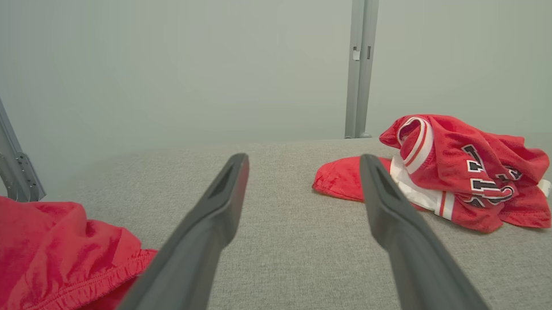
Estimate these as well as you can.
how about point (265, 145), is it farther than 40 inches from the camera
no
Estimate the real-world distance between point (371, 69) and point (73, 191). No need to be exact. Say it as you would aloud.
twenty-nine inches
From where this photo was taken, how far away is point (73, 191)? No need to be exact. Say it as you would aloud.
sixteen inches
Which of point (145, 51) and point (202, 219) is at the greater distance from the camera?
point (145, 51)
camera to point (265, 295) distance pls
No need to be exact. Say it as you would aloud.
nine inches
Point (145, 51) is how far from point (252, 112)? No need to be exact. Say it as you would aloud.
twelve inches
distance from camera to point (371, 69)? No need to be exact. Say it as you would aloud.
thirty inches
